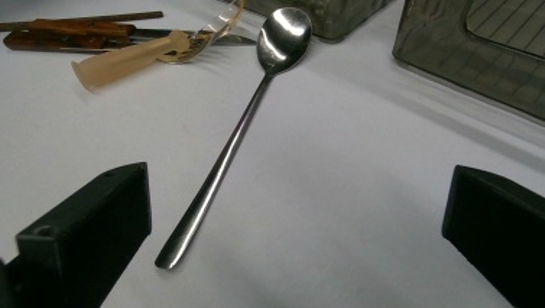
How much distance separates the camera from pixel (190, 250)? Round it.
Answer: 14 centimetres
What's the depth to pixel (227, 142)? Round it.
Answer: 17 centimetres
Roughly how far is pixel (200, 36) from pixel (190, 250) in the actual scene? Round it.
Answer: 16 centimetres
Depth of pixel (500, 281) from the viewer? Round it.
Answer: 7 centimetres
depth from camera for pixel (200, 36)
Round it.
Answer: 23 centimetres
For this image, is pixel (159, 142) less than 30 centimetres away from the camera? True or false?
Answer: true
